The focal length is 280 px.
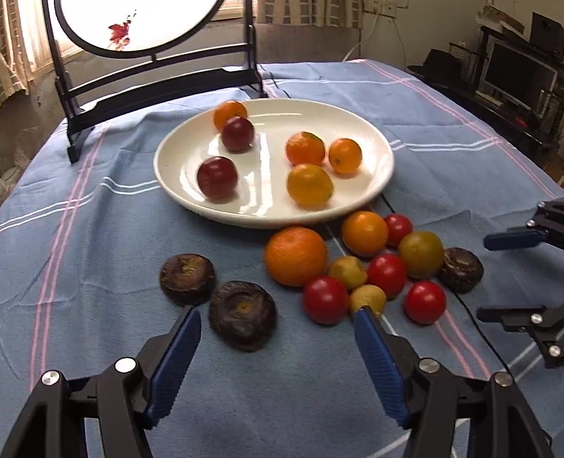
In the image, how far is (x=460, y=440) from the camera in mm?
103

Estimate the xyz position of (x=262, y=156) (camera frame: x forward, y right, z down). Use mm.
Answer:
(312, -22, -85)

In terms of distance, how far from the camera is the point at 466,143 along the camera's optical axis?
14.78 inches

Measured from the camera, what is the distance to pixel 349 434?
0.12m

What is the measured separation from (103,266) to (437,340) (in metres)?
0.27

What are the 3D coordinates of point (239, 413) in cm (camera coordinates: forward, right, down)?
(13.2, -2.4, 10.6)

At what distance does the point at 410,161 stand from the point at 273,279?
0.24m

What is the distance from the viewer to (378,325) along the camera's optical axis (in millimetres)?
96

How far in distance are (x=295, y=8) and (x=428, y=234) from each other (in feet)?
3.21

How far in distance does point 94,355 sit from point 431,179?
1.227 ft

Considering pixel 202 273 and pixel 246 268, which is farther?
pixel 246 268

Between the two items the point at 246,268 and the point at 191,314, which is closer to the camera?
the point at 191,314

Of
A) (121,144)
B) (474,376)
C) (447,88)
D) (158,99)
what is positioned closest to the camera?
(474,376)

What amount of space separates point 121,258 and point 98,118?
0.34m

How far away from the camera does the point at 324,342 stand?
16.5 centimetres

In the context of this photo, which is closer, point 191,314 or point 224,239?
point 191,314

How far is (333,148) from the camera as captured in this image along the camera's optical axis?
0.27 metres

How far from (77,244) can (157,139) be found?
0.21m

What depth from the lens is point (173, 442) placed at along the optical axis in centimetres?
11.4

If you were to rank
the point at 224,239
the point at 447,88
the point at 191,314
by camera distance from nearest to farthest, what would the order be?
the point at 191,314 → the point at 224,239 → the point at 447,88

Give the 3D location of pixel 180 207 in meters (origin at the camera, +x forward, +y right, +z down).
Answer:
(0.259, -0.099, -0.022)

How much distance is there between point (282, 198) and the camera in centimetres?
25.9

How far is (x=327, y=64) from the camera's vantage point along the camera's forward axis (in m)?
0.67
